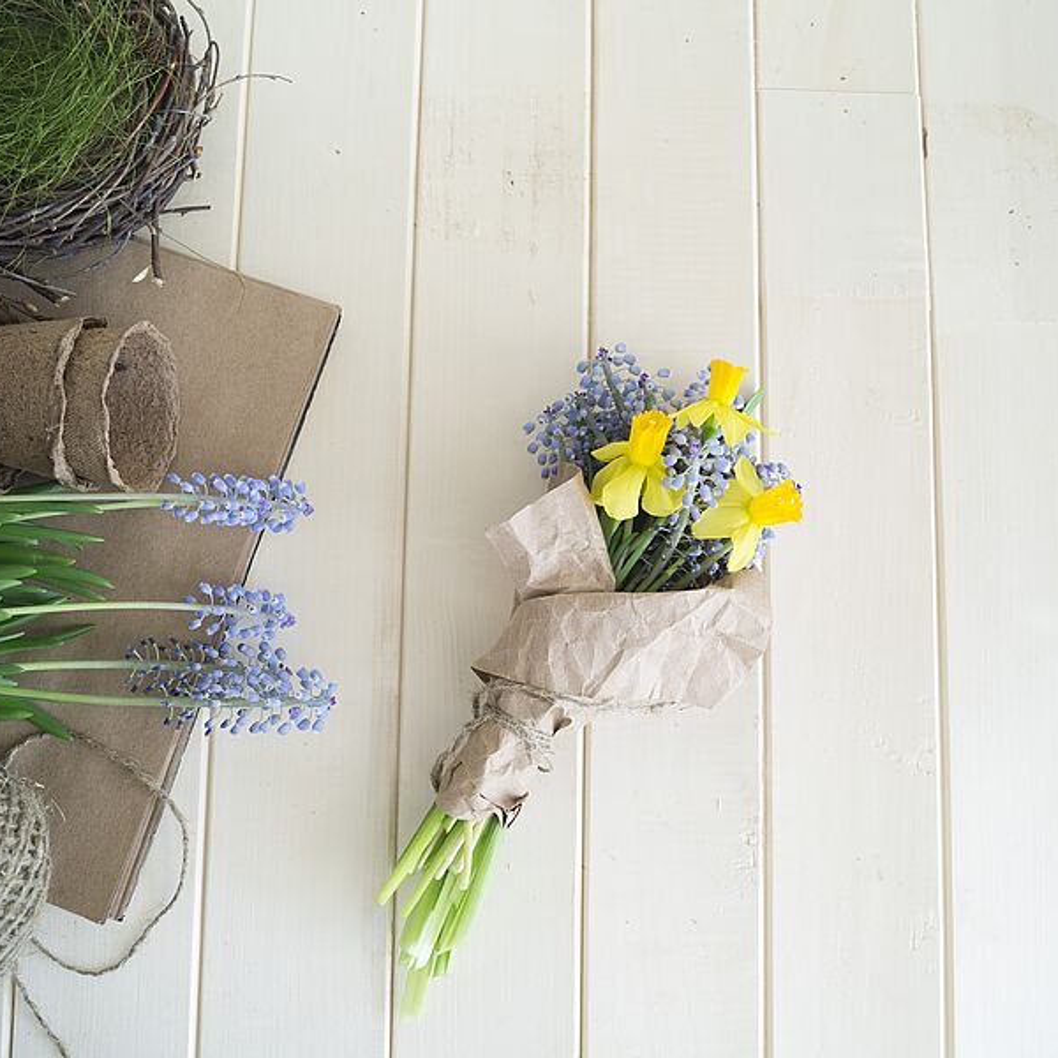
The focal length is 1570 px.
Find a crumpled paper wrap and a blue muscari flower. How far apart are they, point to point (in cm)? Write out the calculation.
Crumpled paper wrap: pixel (588, 653), depth ≈ 54.2 cm
Blue muscari flower: pixel (231, 686), depth ≈ 54.3 cm
Offset across the image ≈ 12.4 cm
Depth offset = 54.3 − 54.2 = 0.1 cm
Total distance = √(offset across the image² + depth offset²) = √(12.4² + 0.1²) = 12.4 cm
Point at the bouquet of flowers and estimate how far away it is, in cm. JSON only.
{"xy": [600, 610], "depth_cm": 54.3}
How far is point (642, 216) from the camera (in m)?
0.620
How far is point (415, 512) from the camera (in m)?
0.601
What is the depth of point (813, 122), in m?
0.630
